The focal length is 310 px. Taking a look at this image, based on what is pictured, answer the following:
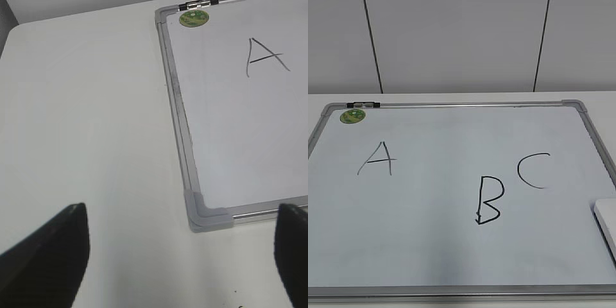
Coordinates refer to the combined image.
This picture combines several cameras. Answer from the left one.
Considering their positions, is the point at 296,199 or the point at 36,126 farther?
the point at 36,126

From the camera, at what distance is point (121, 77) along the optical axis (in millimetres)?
515

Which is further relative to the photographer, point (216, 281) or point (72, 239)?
point (216, 281)

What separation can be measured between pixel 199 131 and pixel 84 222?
32.1 cm

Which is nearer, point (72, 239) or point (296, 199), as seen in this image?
point (72, 239)

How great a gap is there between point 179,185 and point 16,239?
0.645 feet

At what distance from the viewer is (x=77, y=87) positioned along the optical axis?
51.6cm

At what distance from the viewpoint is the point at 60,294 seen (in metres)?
0.099

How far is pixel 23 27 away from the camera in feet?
2.132

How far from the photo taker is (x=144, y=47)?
0.550m

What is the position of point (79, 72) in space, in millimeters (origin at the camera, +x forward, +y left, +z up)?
(539, 126, 139)

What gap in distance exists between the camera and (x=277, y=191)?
1.162ft

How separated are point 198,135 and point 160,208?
0.371ft

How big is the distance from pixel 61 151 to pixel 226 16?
0.377 m

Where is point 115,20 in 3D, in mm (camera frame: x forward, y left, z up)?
(616, 74, 262)

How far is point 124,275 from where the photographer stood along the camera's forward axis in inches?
13.09

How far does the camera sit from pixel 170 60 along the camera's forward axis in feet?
1.695
